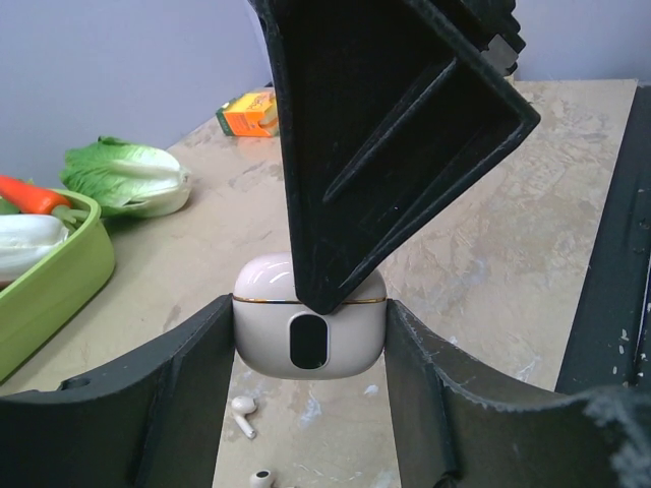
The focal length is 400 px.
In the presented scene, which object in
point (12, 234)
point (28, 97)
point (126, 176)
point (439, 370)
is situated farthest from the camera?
point (28, 97)

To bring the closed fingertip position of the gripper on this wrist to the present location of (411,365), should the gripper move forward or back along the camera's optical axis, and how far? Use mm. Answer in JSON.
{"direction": "back", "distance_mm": 48}

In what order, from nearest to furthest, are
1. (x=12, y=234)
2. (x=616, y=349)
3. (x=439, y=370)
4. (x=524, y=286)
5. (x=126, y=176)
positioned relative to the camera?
(x=439, y=370)
(x=616, y=349)
(x=524, y=286)
(x=12, y=234)
(x=126, y=176)

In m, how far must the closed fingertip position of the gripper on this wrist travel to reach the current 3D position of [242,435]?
0.183

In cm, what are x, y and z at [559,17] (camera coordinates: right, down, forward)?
(31.6, -31.9, 54.4)

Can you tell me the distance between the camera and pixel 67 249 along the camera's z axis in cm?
39.9

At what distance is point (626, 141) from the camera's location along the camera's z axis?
0.419m

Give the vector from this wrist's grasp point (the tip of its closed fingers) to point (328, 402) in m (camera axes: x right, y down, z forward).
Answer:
(0.005, 0.087, 0.137)

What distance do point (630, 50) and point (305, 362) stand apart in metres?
0.645

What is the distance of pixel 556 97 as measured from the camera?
1.709ft

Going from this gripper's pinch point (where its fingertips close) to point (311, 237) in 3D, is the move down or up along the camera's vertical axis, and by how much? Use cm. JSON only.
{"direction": "up", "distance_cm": 2.7}

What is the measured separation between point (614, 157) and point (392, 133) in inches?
16.53

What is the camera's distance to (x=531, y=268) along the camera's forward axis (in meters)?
0.326

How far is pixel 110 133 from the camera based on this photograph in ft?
2.177

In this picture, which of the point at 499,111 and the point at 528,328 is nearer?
the point at 499,111

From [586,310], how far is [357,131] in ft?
0.894

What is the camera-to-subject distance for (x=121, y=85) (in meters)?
0.660

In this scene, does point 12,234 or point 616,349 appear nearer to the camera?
point 616,349

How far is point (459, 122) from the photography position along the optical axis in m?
0.096

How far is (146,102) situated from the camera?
70.1cm

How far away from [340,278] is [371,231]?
1.8 centimetres

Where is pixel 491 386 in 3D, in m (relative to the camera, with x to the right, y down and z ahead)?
(0.030, 0.026, 0.074)

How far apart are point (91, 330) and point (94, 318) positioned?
0.058 feet

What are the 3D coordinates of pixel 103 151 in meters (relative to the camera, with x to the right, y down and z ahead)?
(-0.314, -0.131, 0.540)

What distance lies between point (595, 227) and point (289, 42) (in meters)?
0.350

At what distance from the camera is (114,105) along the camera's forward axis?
2.159 feet

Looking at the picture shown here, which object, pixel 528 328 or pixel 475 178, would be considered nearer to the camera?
pixel 475 178
